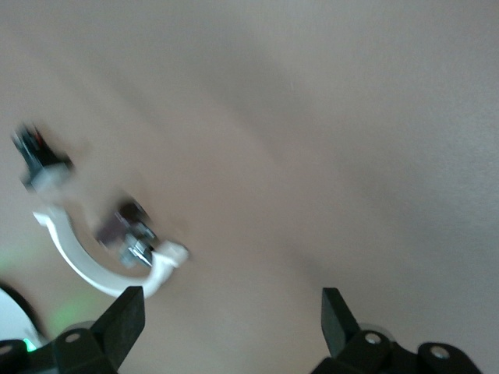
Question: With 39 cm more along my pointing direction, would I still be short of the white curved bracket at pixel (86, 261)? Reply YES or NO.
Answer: NO

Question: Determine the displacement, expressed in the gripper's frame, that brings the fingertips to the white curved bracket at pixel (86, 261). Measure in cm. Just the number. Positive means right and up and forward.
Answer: [-20.9, -5.2, 22.7]

